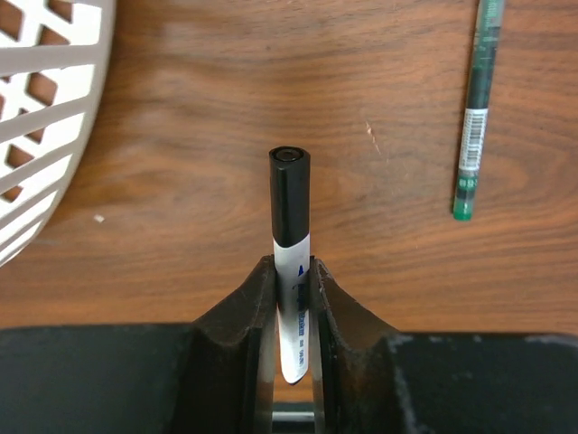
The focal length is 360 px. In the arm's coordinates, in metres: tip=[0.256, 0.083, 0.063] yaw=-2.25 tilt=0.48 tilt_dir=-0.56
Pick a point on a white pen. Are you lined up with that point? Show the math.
White pen: at (291, 249)
Spot straight below the gripper: (292, 265)
Gap right in the picture: about 0.002 m
Gap up in the picture: about 0.022 m
Picture right, in the arm's axes = (cos(yaw), sin(yaw)) = (cos(-2.25), sin(-2.25)) = (-0.628, -0.778)
Picture up, in the arm's axes = (-sin(yaw), cos(yaw)) = (0.778, -0.628)
Move = gap right * picture right + gap up * picture up = 0.002 * (-0.628, -0.778) + 0.022 * (0.778, -0.628) = (0.016, -0.015) m
New position = tip + move = (0.256, 0.083) + (0.016, -0.015) = (0.272, 0.068) m
Distance to move = sqrt(0.016^2 + (-0.015)^2) = 0.022 m
Lined up (within 0.02 m)? 0.022 >= 0.02, so no
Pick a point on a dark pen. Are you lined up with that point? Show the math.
Dark pen: at (475, 108)
Spot straight below the gripper: (292, 265)
Gap right in the picture: about 0.082 m
Gap up in the picture: about 0.059 m
Picture right, in the arm's axes = (cos(yaw), sin(yaw)) = (cos(-2.25), sin(-2.25)) = (-0.628, -0.778)
Picture up, in the arm's axes = (-sin(yaw), cos(yaw)) = (0.778, -0.628)
Move = gap right * picture right + gap up * picture up = 0.082 * (-0.628, -0.778) + 0.059 * (0.778, -0.628) = (-0.006, -0.101) m
New position = tip + move = (0.256, 0.083) + (-0.006, -0.101) = (0.250, -0.018) m
Distance to move = sqrt((-0.006)^2 + (-0.101)^2) = 0.101 m
Lined up (within 0.02 m)? 0.101 >= 0.02, so no
